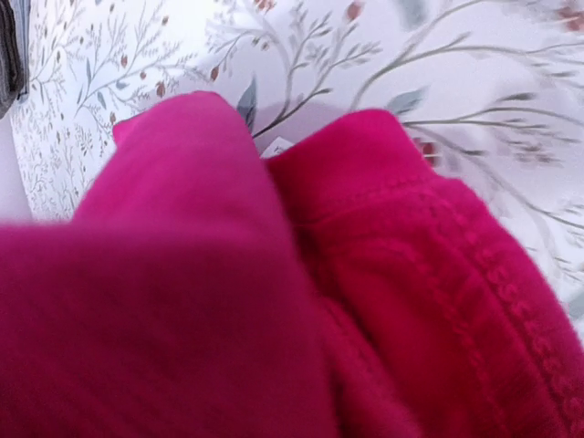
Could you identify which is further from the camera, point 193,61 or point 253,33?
point 193,61

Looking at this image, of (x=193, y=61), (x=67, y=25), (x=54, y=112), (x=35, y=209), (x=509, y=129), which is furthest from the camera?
(x=35, y=209)

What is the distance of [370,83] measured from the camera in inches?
4.74

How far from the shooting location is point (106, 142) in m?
0.245

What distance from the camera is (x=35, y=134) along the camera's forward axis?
0.379 meters

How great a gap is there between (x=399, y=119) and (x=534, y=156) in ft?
0.193

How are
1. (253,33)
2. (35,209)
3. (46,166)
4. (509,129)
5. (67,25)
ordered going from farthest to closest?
(35,209) → (46,166) → (67,25) → (253,33) → (509,129)

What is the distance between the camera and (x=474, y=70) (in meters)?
0.097

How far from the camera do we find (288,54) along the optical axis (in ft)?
0.438

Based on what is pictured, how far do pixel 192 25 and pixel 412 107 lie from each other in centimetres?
13.4

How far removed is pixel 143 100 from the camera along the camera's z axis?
0.650ft

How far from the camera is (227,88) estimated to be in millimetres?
158

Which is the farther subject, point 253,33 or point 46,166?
point 46,166

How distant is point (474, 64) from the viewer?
96 millimetres

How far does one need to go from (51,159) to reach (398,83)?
463 mm

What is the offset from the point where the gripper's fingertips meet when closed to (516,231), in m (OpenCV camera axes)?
(0.093, -0.046, 0.015)

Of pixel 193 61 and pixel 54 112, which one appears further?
pixel 54 112

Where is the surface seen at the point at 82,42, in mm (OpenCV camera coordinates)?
(-207, -171, 223)

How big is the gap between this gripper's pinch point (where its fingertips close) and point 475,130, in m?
0.112

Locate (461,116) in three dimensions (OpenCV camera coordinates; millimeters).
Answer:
(66, -40, 106)

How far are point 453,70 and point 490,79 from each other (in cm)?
1.5

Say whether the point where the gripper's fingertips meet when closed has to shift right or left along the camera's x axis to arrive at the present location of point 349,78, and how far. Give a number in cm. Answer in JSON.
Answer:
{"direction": "right", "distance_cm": 2.3}

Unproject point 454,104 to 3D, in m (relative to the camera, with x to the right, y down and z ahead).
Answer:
(0.064, -0.044, 0.106)

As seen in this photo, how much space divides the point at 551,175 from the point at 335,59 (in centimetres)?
10.4

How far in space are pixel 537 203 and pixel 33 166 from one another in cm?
67.6

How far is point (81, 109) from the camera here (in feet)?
0.841
